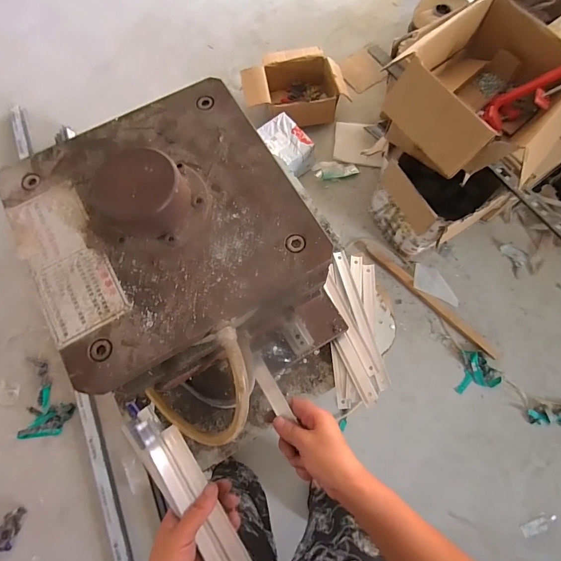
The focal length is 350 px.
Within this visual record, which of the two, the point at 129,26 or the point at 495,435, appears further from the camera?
the point at 129,26

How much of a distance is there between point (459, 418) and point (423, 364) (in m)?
0.23

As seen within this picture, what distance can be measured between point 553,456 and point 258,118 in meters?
1.85

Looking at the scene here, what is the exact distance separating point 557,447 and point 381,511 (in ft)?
4.41

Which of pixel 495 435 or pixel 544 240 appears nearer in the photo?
pixel 495 435

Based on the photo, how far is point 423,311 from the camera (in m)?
1.42

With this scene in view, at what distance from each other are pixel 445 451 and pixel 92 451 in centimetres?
128.4

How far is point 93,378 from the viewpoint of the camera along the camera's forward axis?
26.4 cm

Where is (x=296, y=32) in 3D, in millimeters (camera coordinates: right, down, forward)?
(95, -1365, 1922)

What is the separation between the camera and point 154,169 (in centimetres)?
26.4

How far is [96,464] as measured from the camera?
4.188 ft

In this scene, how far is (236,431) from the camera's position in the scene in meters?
0.29

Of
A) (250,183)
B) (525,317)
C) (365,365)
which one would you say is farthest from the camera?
(525,317)

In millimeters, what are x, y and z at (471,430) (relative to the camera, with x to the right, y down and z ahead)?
(731, 573, 1277)

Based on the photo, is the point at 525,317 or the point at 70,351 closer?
the point at 70,351

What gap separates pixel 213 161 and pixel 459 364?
1.37 meters

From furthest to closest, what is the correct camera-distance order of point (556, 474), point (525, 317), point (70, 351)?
point (525, 317)
point (556, 474)
point (70, 351)

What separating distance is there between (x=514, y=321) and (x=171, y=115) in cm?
159.8

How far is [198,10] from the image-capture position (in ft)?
6.36

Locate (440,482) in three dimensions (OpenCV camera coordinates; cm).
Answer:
(58.9, 74.2, 123.4)

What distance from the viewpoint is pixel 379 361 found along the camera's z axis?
1.661ft

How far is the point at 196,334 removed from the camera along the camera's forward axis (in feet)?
0.89

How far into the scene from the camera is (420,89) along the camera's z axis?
94.0 cm
